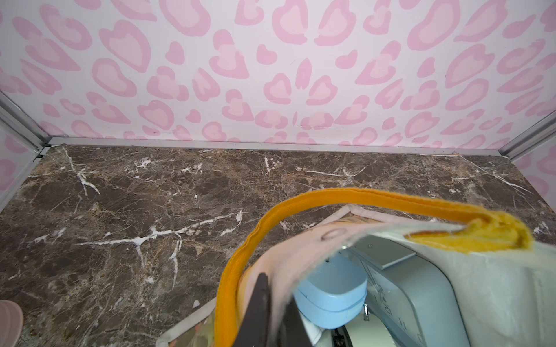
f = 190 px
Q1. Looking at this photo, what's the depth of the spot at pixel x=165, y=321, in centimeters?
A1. 28.0

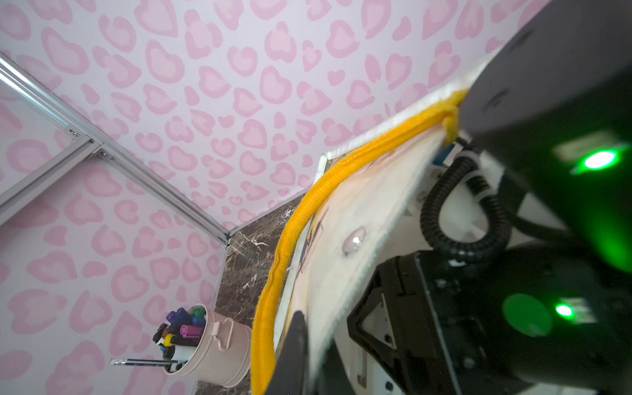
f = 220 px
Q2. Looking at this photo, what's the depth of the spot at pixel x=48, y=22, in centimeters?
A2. 39.9

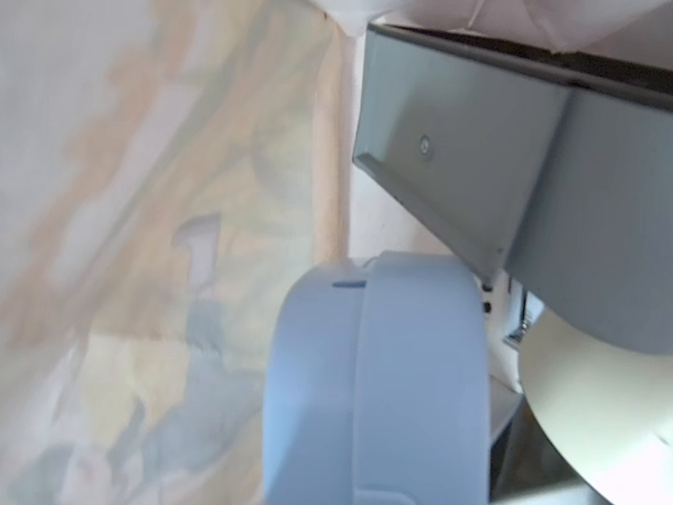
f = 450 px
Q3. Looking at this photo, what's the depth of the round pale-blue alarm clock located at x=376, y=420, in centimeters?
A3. 6.7

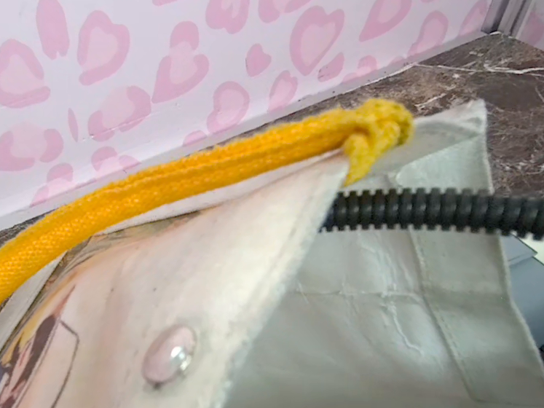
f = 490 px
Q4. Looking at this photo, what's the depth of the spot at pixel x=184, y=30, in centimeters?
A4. 53.2

